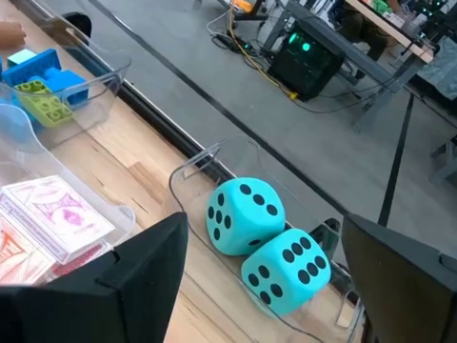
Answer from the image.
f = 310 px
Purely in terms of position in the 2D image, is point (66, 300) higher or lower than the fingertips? lower
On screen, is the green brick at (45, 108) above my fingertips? yes
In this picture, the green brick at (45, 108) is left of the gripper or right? left
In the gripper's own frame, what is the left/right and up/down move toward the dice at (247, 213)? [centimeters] right: 0.2, down: 12.5
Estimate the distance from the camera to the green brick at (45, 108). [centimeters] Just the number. 37.5
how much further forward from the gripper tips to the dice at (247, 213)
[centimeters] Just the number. 24.1
